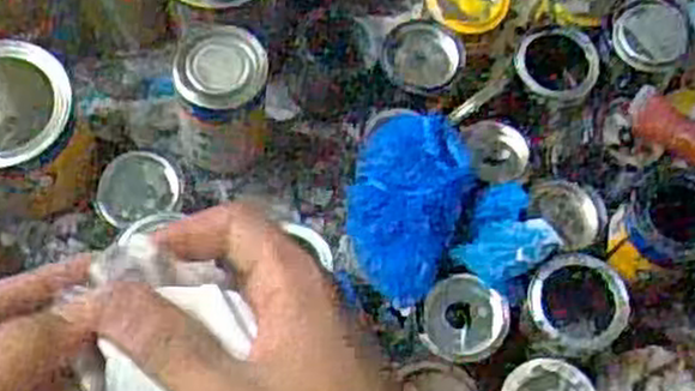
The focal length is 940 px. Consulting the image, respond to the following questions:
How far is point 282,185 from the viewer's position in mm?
828

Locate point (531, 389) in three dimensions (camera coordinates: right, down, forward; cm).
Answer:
(14.1, 14.8, 72.8)

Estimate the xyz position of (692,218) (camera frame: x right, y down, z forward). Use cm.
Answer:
(26.4, 1.8, 72.6)

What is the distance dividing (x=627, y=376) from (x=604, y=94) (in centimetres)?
23.3

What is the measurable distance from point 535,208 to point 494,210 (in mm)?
44

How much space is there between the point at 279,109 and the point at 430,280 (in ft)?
0.703

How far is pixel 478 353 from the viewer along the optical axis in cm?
71.8

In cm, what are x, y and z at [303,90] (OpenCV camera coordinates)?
(-3.9, -9.2, 82.9)

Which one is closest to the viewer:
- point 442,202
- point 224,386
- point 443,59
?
point 224,386

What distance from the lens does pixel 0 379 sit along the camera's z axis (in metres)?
0.304

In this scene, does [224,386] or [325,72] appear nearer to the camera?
[224,386]

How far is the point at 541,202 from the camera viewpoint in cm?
77.8

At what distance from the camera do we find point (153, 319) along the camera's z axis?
32.2cm

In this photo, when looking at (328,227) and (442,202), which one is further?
(328,227)

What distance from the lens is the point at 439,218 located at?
719 mm

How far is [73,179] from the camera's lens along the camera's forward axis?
0.809 metres

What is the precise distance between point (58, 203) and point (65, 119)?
11.7 centimetres

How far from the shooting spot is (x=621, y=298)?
28.34 inches

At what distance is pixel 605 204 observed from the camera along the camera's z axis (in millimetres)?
771

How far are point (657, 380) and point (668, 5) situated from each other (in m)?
0.314

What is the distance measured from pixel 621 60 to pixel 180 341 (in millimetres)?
567

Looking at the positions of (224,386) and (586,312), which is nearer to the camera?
(224,386)

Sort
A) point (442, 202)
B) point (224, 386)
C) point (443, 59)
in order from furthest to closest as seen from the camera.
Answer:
point (443, 59) → point (442, 202) → point (224, 386)
